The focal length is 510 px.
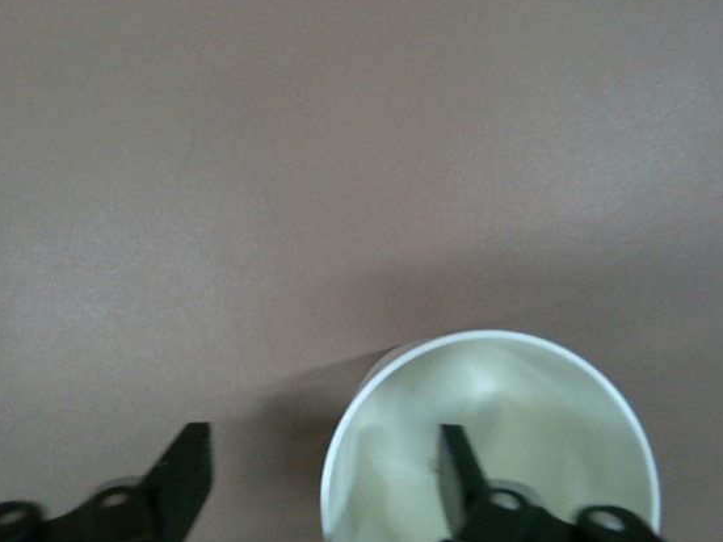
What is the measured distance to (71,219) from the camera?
0.193 metres

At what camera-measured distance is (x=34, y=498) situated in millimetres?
187

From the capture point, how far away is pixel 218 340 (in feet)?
0.632

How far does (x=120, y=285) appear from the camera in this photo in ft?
0.630

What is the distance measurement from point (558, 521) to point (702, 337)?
0.127 m

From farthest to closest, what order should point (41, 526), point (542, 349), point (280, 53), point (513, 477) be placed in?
point (280, 53) > point (513, 477) > point (542, 349) > point (41, 526)

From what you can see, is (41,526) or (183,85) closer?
(41,526)

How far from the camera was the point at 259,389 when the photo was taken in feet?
0.631

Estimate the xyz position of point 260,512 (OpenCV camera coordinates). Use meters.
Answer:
(-0.038, 0.091, 0.190)

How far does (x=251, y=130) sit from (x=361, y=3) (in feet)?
0.220

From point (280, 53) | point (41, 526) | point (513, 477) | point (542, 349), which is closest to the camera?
point (41, 526)

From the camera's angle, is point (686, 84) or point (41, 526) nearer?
point (41, 526)

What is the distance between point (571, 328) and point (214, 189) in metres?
0.148

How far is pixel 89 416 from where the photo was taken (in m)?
0.190

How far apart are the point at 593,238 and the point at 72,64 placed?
0.214m

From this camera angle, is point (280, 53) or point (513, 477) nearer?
point (513, 477)

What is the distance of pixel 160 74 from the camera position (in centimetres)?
19.6

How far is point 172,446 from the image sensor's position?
140 millimetres

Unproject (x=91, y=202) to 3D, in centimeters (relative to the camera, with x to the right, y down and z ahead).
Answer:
(-10.4, -2.6, 19.3)

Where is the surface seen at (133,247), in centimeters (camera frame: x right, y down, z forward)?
(-8.7, -0.9, 19.3)

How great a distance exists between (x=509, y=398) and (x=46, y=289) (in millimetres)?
178

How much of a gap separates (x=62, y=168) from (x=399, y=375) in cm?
15.2

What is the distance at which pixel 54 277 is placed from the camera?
19.1 centimetres
